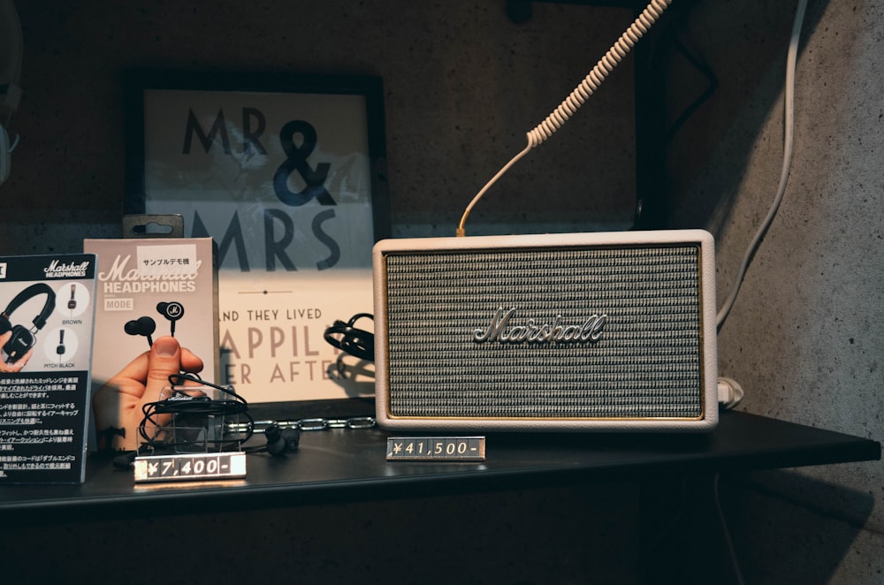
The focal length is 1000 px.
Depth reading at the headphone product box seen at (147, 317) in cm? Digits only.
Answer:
75.9
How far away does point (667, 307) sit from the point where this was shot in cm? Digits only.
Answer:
70.2
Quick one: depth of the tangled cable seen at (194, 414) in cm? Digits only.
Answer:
70.7
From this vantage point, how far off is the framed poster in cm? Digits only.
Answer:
88.9
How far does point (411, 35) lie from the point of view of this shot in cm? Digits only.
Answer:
94.3
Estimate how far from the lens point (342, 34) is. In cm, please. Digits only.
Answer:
92.6
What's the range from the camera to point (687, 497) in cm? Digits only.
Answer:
92.0
